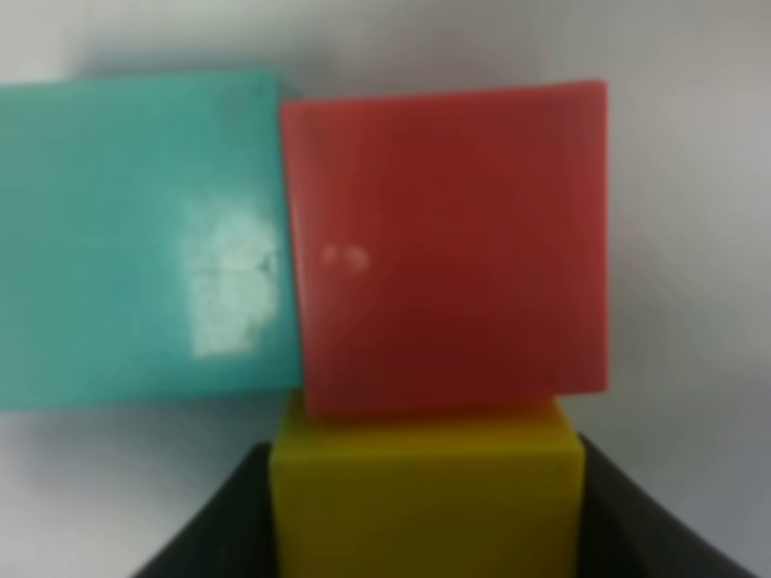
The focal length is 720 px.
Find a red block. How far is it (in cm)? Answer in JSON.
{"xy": [446, 241], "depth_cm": 9.1}
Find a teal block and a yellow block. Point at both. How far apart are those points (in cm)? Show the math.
Teal block: pixel (146, 235), depth ≈ 9.5 cm
Yellow block: pixel (422, 488), depth ≈ 9.8 cm
Gap across the image ≈ 4.9 cm
Depth gap = 9.8 - 9.5 = 0.3 cm
Distance = sqrt(gap across the image^2 + depth gap^2) = sqrt(4.9^2 + 0.3^2) = 4.9 cm
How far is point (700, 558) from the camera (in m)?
0.081
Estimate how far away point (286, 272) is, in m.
0.094
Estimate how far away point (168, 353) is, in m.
0.098
